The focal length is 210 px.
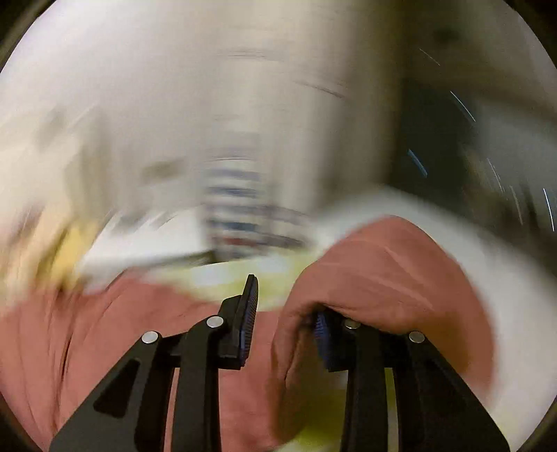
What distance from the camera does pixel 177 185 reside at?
960 millimetres

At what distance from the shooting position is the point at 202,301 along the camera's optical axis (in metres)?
0.258

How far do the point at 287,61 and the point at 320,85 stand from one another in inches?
8.41

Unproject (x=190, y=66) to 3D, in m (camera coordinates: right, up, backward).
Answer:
(-0.409, 0.754, -0.720)

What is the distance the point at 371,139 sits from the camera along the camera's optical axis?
0.651 m

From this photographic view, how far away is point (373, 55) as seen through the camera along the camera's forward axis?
1.653 feet

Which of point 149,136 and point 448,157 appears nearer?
point 448,157

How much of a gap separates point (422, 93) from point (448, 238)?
508 millimetres

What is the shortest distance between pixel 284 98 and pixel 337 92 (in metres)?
0.209

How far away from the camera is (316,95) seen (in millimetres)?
328

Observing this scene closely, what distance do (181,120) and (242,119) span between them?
0.379 m

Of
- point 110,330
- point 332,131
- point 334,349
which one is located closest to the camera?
point 334,349

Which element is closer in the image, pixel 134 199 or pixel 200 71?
pixel 200 71

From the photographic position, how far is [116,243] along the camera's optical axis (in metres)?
0.630

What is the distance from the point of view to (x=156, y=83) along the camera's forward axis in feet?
2.284

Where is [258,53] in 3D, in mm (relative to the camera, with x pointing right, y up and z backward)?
(-78, 631, -581)

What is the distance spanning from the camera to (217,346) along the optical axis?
65 mm

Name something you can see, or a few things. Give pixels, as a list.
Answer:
- pink jacket (383, 278)
